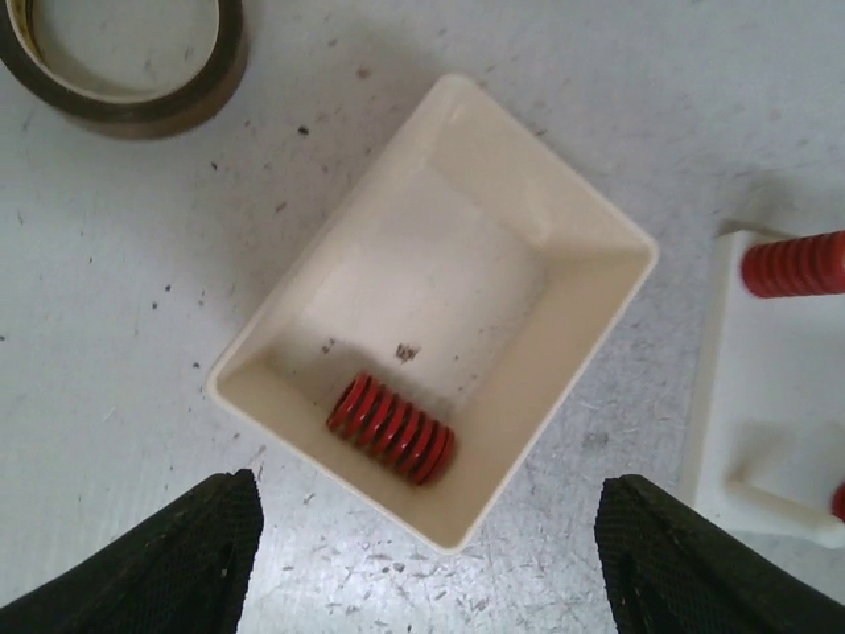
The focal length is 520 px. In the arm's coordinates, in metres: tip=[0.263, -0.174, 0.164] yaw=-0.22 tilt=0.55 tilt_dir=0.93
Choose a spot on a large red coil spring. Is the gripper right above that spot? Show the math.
Large red coil spring: at (371, 416)
Spot straight below the gripper: (366, 418)
Gap right in the picture ≈ 0.003 m
Gap up in the picture ≈ 0.001 m
Picture right, in the arm's axes = (cos(yaw), sin(yaw)) = (cos(-0.22), sin(-0.22)) = (0.976, -0.218)
Picture up, in the arm's axes = (-sin(yaw), cos(yaw)) = (0.218, 0.976)
Move = gap right · picture right + gap up · picture up = 0.003 · (0.976, -0.218) + 0.001 · (0.218, 0.976) = (0.003, 0.000) m
New position = tip + move = (0.263, -0.174) + (0.003, 0.000) = (0.266, -0.174) m
Distance to move = √(0.003² + 0.000²) = 0.003 m
Lined up (within 0.02 m)? 0.003 < 0.02, so yes
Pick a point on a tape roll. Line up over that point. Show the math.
Tape roll: at (160, 112)
Spot straight below the gripper: (366, 418)
Gap right in the picture ≈ -0.084 m
Gap up in the picture ≈ 0.129 m
Picture right, in the arm's axes = (cos(yaw), sin(yaw)) = (cos(-0.22), sin(-0.22)) = (0.976, -0.218)
Picture up, in the arm's axes = (-sin(yaw), cos(yaw)) = (0.218, 0.976)
Move = gap right · picture right + gap up · picture up = -0.084 · (0.976, -0.218) + 0.129 · (0.218, 0.976) = (-0.054, 0.144) m
New position = tip + move = (0.263, -0.174) + (-0.054, 0.144) = (0.209, -0.030) m
Distance to move = √((-0.054)² + 0.144²) = 0.154 m
Lined up before moving (within 0.02 m)? 0.154 ≥ 0.02, so no
